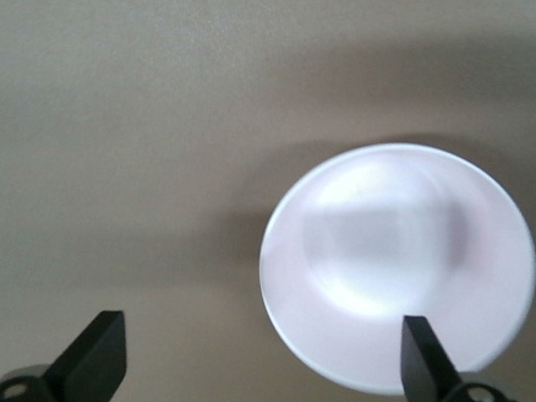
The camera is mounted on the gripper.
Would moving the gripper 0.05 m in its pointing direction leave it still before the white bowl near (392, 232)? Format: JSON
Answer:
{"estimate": true}
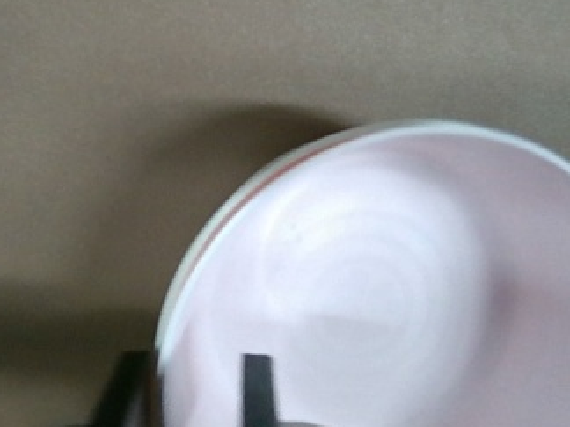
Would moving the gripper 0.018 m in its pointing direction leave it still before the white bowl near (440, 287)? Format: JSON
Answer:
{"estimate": true}
